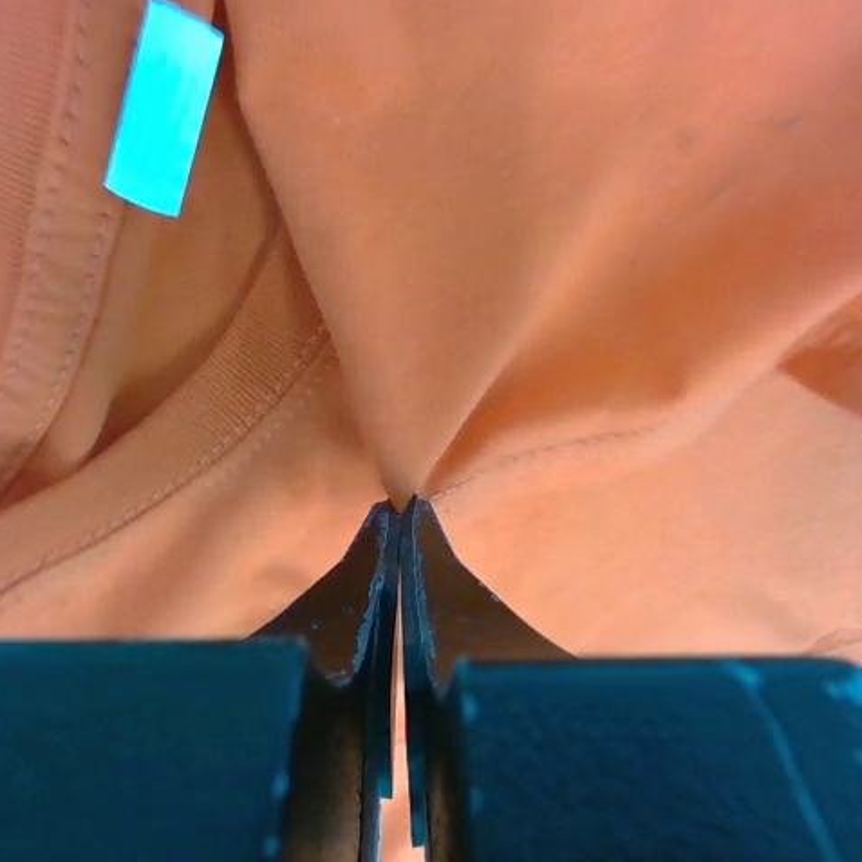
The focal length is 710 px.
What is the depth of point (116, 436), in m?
0.139
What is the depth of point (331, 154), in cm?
12.5
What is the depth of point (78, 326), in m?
0.121
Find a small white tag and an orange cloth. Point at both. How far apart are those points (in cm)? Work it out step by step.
Small white tag: pixel (178, 47), depth ~ 9.7 cm
Orange cloth: pixel (568, 266), depth ~ 15.8 cm
Difference in the image plane ~ 7.0 cm
Depth difference = 15.8 - 9.7 = 6.1 cm
Distance = sqrt(difference in the image plane**2 + depth difference**2) = sqrt(7.0**2 + 6.1**2) = 9.3 cm
